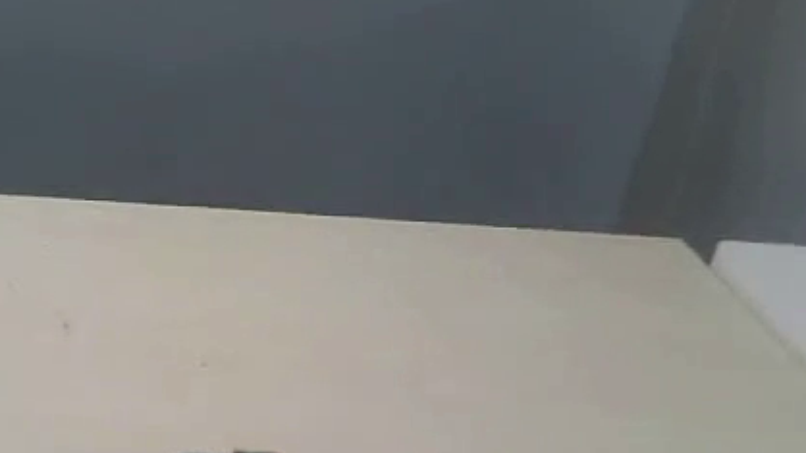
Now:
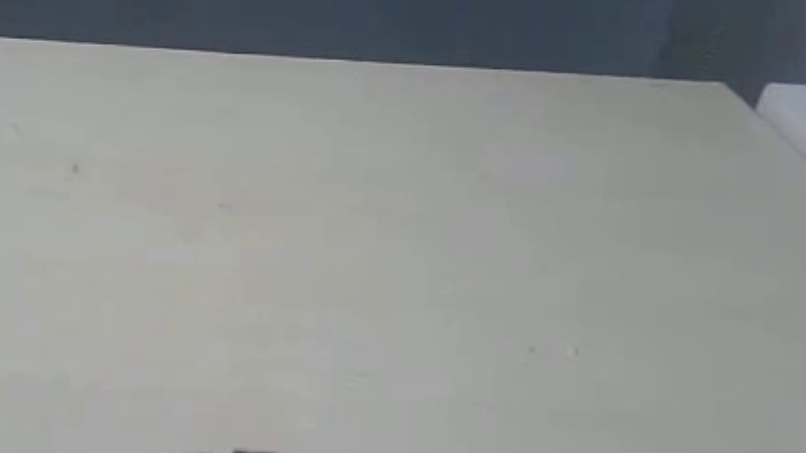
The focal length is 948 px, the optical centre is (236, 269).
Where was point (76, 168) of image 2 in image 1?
[65, 328]
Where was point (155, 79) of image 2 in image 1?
[142, 239]
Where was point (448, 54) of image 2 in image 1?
[423, 206]
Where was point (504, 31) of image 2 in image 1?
[475, 185]
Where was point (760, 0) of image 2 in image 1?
[714, 160]
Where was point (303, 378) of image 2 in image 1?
out of view
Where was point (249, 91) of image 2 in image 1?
[231, 250]
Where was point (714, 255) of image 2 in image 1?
[670, 416]
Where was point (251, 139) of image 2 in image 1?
[232, 298]
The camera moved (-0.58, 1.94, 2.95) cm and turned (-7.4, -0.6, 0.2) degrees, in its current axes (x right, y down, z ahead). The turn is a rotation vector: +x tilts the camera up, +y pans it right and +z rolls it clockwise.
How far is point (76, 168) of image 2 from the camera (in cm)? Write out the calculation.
Match in image 1: (65, 328)
Lens distortion: small
Corrected for the turn = (65, 328) rotated by (7.4, 0.6, -0.2) degrees = (75, 206)
Disparity in y = 206 - 168 = 38 px
Pixels from centre = 206 - 269 = -63 px
Depth = (focal length · move down - pixels from centre · move ahead) / disparity = (948 · 1.94 - (-63) · 2.95) / 38 = (1839.12 - (-185.85)) / 38 = 2024.97 / 38 = 53.3 cm
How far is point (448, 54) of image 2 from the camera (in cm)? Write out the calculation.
Match in image 1: (423, 206)
Lens distortion: small
Corrected for the turn = (423, 206) rotated by (7.4, 0.6, -0.2) degrees = (436, 80)
Disparity in y = 80 - 54 = 26 px
Pixels from centre = 80 - 269 = -189 px
Depth = (focal length · move down - pixels from centre · move ahead) / disparity = (948 · 1.94 - (-189) · 2.95) / 26 = (1839.12 - (-557.55)) / 26 = 2396.67 / 26 = 92.2 cm
